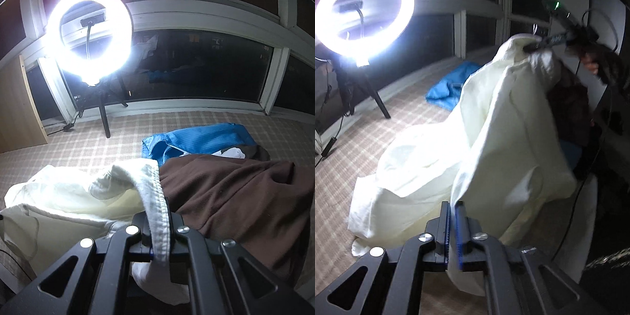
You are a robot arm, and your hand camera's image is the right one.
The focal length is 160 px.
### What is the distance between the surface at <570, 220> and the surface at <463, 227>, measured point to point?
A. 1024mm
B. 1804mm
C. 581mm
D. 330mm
D

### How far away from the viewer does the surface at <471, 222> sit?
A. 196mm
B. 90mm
B

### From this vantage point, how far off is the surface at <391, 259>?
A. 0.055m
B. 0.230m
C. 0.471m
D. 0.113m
A

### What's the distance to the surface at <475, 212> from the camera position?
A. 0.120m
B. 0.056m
A

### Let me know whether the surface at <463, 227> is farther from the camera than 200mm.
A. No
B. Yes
A

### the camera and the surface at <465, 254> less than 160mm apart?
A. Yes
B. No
A

